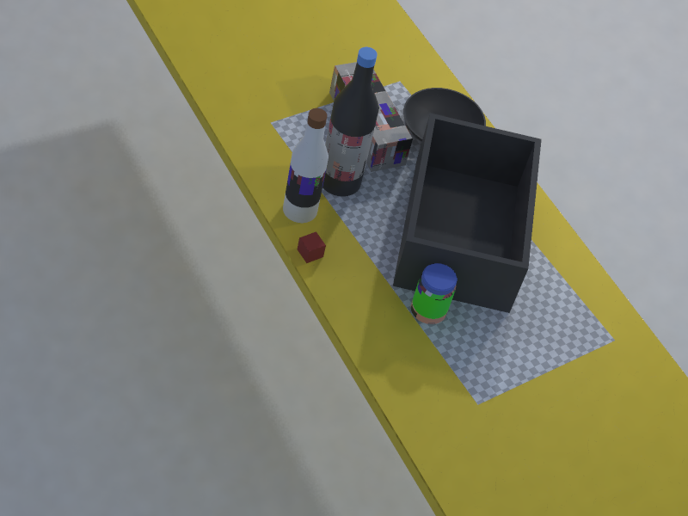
In this picture, how far from the camera is the bottle seen at (307, 170)? I need it in feet. Answer in a sentence.
In camera coordinates, the bottle seen at (307, 170) has a depth of 6.7 ft.
What's the z-distance of the surface at (374, 197) from the camera? I need it in feet. Answer in a sentence.
From where the picture was taken, the surface at (374, 197) is about 7.2 ft away.
Give me the range from the camera to the jar seen at (433, 293). I need it in feet. Answer in a sentence.
From where the picture was taken, the jar seen at (433, 293) is about 6.5 ft away.
Say the depth of the surface at (287, 187). I need it in feet. Answer in a sentence.
Measured from the camera, the surface at (287, 187) is 6.9 ft away.
Please determine how far apart the block seen at (311, 247) and the bottle seen at (307, 170) are. I need it in feet. Answer in a sentence.
The straight-line distance between the block seen at (311, 247) and the bottle seen at (307, 170) is 0.4 ft.
between the surface at (449, 136) and the surface at (572, 515) which is further from camera
Answer in a sentence.
Comparing the surface at (449, 136) with the surface at (572, 515), the object at greater depth is the surface at (449, 136).
